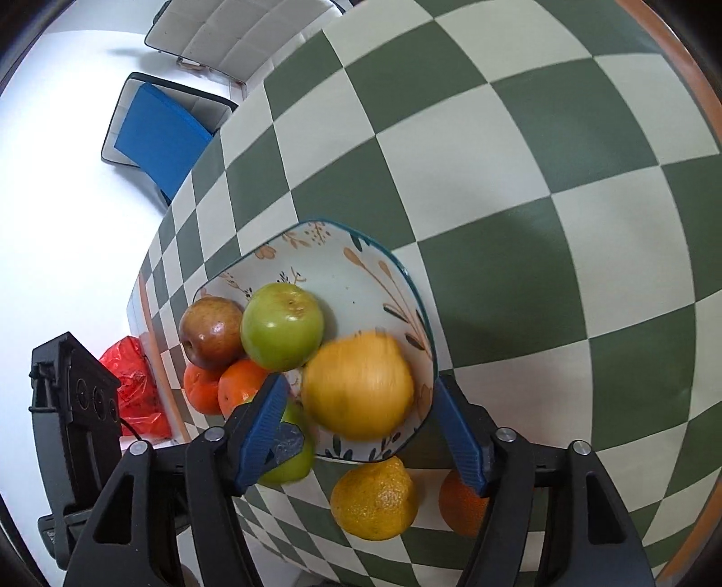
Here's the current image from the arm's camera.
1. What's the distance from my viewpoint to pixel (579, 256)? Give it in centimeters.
Somewhere near 10.4 centimeters.
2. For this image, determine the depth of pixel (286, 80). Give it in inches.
Pixel (286, 80) sits about 7.4 inches away.
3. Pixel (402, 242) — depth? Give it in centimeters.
Depth: 15.5 centimeters.
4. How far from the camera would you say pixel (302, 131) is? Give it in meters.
Around 0.184 meters.
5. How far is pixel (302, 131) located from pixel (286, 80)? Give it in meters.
Somewhere around 0.069 meters.
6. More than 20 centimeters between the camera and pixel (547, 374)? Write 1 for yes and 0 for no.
0
